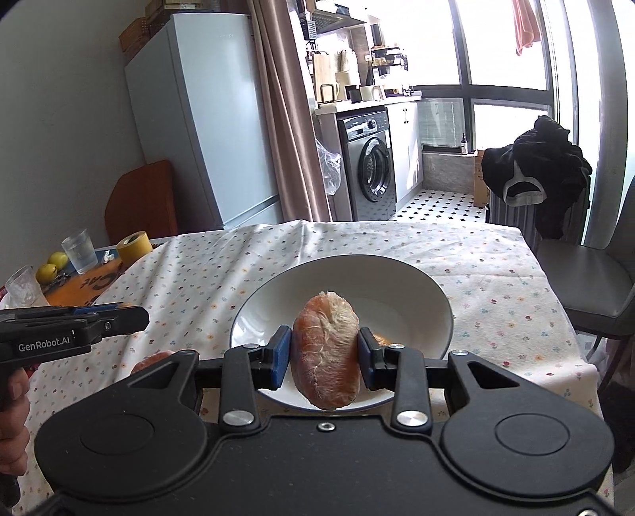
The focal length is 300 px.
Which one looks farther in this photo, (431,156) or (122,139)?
(431,156)

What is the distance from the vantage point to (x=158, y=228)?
104.1cm

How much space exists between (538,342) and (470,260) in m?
0.160

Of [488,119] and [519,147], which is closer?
[519,147]

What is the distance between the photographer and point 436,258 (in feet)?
1.259

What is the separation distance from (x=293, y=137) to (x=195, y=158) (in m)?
0.441

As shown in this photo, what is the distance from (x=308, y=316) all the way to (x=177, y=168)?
46.14 inches

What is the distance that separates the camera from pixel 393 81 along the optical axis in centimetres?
230.3

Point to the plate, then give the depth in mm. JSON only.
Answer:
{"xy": [285, 294], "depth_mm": 332}

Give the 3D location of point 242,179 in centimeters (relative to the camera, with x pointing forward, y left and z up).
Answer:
(111.4, 33.3, 32.8)

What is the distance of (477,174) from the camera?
2.071 m

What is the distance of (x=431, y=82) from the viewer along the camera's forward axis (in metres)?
2.246

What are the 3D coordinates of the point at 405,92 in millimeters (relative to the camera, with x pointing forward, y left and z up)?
(2226, -690, 1484)

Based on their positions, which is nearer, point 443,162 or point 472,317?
point 472,317

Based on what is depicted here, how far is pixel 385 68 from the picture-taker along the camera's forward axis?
2320 millimetres

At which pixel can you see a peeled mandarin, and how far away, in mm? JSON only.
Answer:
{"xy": [328, 349], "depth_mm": 121}

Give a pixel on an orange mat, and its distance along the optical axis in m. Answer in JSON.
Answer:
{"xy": [85, 283], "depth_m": 0.519}

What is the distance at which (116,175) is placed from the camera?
3.640ft

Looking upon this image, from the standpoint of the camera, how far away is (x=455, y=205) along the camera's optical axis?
2.281 m

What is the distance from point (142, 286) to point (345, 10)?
2.154m
